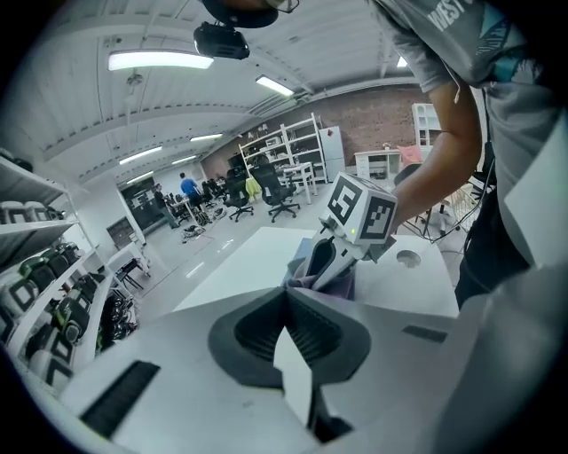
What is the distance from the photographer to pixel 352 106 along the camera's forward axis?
280.5 centimetres

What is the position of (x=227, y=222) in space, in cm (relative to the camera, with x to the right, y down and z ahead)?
(-135.7, -5.5, 311.7)

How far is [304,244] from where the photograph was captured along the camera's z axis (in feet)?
1.26

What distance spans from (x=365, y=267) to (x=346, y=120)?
4489 millimetres

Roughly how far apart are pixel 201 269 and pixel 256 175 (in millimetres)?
1689

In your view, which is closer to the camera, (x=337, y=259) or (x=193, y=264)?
(x=337, y=259)

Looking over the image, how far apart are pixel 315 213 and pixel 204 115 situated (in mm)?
3942

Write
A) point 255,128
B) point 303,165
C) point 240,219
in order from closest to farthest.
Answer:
point 303,165, point 240,219, point 255,128

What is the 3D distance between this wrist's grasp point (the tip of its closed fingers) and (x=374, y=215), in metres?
0.12

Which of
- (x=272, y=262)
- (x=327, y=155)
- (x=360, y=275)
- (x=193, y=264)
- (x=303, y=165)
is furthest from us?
(x=327, y=155)

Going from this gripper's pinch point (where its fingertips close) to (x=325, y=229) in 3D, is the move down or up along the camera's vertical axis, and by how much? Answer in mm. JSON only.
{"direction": "up", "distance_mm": 45}

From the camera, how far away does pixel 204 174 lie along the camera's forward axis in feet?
19.41

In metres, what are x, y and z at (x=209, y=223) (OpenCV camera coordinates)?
(-1.976, -0.013, 3.341)

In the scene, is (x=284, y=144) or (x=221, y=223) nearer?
(x=221, y=223)

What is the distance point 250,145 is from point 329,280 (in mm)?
5397

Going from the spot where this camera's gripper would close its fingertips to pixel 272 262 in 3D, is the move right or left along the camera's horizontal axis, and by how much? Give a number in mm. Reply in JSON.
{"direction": "left", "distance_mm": 40}

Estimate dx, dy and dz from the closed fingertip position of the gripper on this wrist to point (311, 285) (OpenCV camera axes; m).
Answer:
(0.040, 0.054, 0.109)

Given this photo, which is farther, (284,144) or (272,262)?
(284,144)

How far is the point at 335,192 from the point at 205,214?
13.227 ft

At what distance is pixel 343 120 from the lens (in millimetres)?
3119

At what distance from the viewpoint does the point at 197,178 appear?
5.60m

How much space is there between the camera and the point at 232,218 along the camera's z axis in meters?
3.21

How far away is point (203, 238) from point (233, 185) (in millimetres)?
1316

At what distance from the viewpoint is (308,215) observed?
232.3 centimetres

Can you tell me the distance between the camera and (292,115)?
11.863 feet

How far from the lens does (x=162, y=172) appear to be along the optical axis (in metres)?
4.32

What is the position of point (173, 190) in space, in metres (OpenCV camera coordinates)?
(-4.824, -1.502, 4.833)
